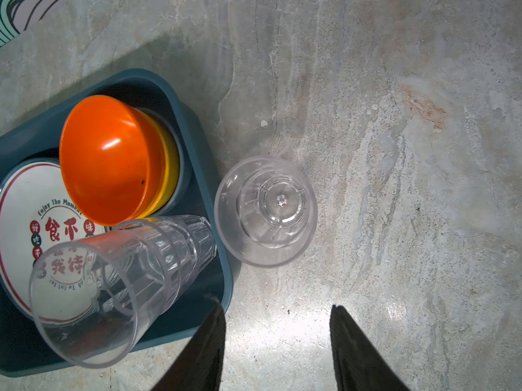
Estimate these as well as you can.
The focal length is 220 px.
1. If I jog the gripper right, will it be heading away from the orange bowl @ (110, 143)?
yes
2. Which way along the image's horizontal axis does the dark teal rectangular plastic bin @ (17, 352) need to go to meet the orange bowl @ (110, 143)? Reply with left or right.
right
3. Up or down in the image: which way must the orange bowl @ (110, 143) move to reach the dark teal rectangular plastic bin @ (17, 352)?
down
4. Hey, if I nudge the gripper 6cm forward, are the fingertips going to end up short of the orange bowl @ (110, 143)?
yes
